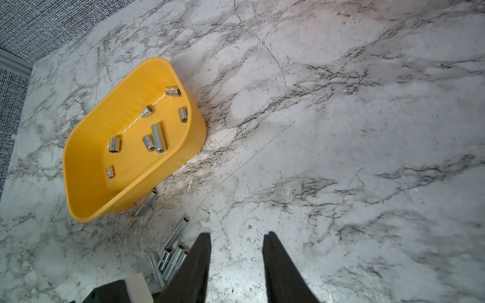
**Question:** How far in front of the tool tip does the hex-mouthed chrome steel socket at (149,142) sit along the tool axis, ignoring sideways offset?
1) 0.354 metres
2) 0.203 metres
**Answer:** 2)

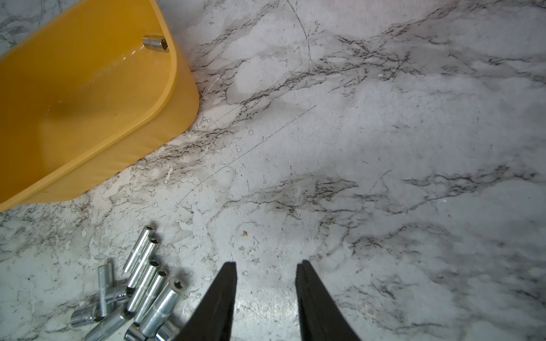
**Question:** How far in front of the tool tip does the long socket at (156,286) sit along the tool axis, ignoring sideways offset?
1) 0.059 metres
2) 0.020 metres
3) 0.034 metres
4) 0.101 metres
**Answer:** 1)

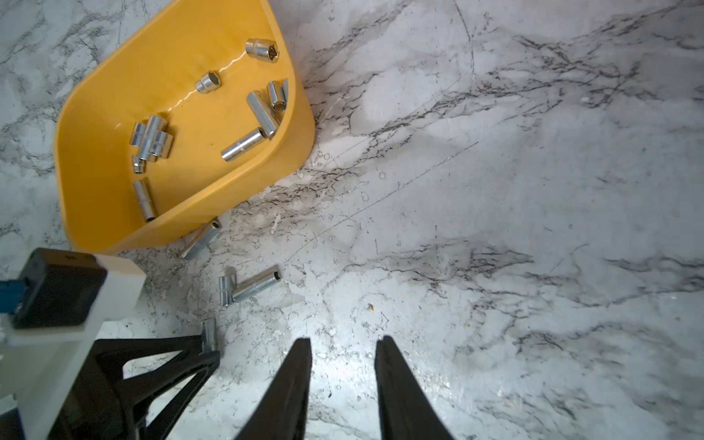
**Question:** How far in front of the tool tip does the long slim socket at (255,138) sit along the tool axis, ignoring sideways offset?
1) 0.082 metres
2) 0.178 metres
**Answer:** 2)

